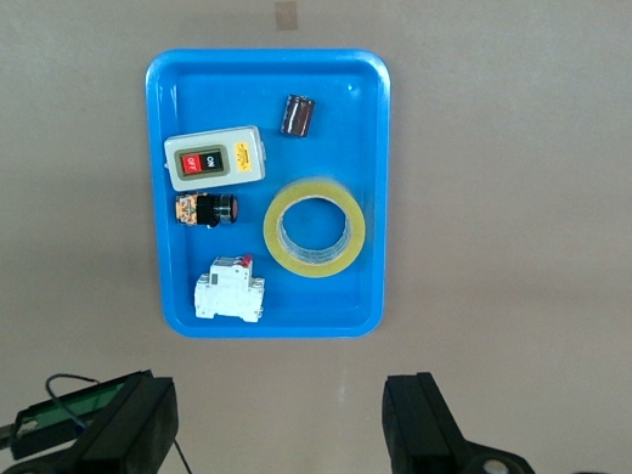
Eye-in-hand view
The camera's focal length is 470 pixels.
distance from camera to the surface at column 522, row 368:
24.6 inches
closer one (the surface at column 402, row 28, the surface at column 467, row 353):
the surface at column 402, row 28
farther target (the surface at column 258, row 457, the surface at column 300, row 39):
the surface at column 258, row 457
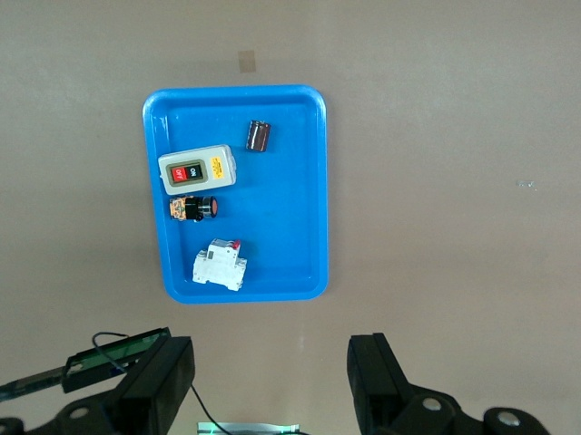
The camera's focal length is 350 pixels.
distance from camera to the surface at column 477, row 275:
23.6 inches
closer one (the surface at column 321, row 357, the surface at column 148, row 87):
the surface at column 148, row 87
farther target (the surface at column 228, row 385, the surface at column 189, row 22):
the surface at column 228, row 385
